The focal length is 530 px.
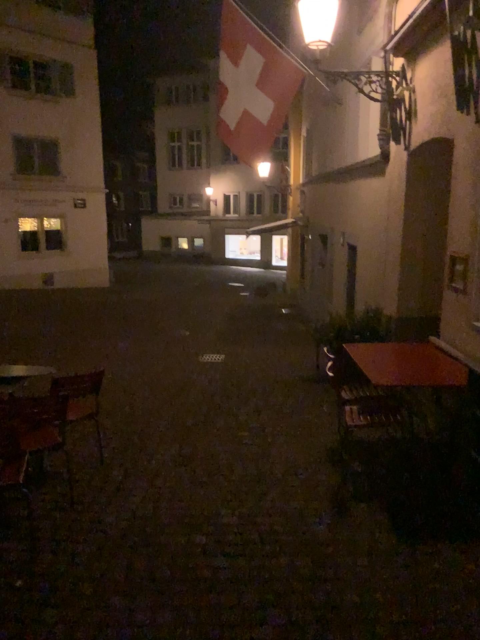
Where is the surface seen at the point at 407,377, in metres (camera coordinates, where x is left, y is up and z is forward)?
(-1.22, -0.47, 3.84)

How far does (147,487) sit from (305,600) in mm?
1505

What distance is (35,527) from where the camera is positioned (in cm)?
300

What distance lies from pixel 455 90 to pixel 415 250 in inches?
56.5

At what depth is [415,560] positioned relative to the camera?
8.74 feet

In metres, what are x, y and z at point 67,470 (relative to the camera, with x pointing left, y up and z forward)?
(1.24, -1.14, 3.84)

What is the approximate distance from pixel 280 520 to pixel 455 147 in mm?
3230

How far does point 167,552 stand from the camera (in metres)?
2.79

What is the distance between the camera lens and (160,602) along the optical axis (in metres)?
2.37

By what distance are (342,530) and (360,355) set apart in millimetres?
1727

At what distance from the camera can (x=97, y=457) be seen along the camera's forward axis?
13.5 ft

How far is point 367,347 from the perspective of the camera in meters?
4.53

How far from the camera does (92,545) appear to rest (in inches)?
113

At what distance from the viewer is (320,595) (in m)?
2.40

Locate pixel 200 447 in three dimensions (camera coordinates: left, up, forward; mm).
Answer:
(316, -1090, 4305)

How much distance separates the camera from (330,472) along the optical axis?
3740 mm

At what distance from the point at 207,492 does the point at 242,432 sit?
1187mm
